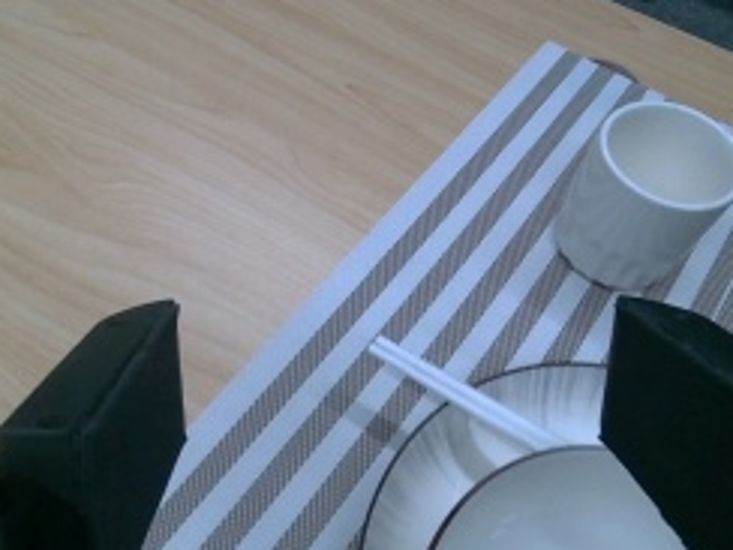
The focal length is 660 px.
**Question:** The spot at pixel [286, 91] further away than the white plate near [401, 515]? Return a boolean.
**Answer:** True

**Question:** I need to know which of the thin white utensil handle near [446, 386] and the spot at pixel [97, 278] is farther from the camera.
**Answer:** spot at pixel [97, 278]

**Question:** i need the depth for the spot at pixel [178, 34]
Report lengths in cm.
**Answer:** 40.9

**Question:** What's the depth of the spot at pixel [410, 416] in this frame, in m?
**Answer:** 0.286

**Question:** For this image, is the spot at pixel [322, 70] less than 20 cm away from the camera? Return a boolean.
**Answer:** False

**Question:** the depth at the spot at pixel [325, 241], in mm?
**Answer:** 333

